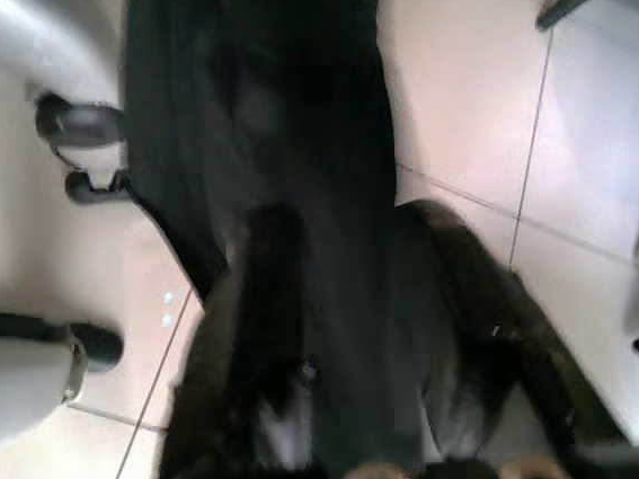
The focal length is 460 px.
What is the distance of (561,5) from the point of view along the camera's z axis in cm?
93.9

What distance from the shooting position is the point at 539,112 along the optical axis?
91.4 cm

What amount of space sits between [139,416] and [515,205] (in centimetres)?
77.8

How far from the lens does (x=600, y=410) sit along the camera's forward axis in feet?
0.212

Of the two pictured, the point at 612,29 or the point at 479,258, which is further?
the point at 612,29

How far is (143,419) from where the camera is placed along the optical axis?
0.720 m

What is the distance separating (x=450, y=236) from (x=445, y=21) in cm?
97.3

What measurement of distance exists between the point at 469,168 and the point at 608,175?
0.313 meters

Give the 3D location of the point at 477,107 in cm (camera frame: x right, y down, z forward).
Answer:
(31.8, -26.8, 89.1)

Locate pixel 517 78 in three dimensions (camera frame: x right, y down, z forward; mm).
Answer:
(414, -338, 916)

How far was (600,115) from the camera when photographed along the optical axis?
0.934m

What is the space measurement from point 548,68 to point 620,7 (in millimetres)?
265

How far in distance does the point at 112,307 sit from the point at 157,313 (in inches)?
2.84

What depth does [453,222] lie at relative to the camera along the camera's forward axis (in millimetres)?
81

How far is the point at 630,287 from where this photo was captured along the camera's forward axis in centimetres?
90.0

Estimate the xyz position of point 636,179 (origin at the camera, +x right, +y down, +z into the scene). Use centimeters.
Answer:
(66.9, -12.6, 92.9)

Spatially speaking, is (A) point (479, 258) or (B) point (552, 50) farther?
(B) point (552, 50)

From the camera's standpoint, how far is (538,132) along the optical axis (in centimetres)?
90.7

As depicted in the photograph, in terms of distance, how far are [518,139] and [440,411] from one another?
0.939 meters

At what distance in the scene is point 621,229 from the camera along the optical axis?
911 millimetres
